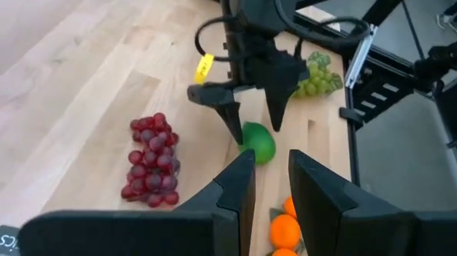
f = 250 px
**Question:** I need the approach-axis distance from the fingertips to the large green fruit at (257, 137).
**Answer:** 25 cm

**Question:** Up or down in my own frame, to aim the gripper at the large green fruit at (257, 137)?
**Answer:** down

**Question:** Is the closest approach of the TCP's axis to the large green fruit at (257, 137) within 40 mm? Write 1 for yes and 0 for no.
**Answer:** 0

